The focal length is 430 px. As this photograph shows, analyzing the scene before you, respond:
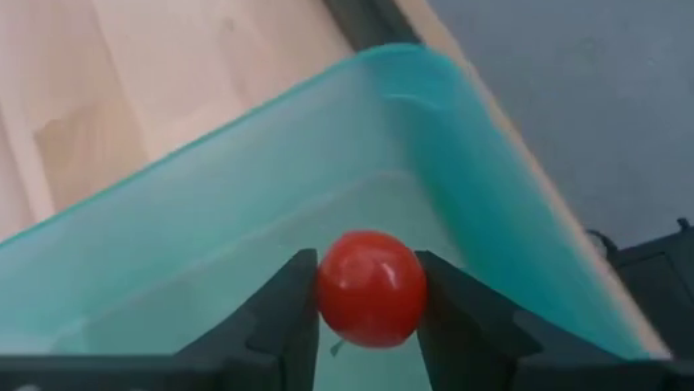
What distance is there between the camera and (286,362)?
6.2 centimetres

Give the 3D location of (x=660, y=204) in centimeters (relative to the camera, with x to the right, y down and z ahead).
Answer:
(59.7, 1.9, 85.7)

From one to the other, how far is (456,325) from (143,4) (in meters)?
0.22

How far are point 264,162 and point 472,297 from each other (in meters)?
0.12

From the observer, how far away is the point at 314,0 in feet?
0.66

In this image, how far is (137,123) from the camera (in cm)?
19.2

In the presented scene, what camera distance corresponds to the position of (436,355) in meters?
0.08

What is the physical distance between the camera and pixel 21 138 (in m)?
0.20

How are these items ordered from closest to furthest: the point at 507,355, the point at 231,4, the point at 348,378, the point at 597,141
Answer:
the point at 507,355
the point at 348,378
the point at 231,4
the point at 597,141

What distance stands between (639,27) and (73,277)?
51.60 inches

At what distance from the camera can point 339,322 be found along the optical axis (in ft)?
0.29

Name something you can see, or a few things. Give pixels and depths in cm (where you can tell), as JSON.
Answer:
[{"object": "smooth round red berry", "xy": [372, 286], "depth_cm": 8.7}, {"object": "translucent teal tub", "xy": [499, 184]}]

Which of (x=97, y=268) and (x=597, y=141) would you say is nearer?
(x=97, y=268)

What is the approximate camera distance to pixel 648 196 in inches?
34.45

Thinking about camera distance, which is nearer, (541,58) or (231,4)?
(231,4)

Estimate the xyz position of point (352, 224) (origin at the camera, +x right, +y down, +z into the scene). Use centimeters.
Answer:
(0.2, 1.1, 16.6)

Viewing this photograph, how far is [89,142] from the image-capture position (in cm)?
19.3
